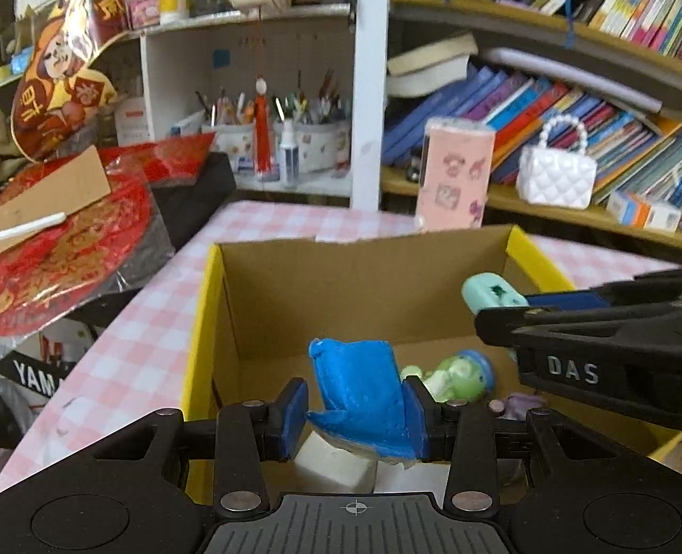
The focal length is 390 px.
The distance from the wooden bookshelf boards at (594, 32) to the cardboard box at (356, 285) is 48.4 centimeters.
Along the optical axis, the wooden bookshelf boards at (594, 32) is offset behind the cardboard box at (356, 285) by 7.4 centimeters.
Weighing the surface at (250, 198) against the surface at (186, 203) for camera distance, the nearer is the surface at (186, 203).
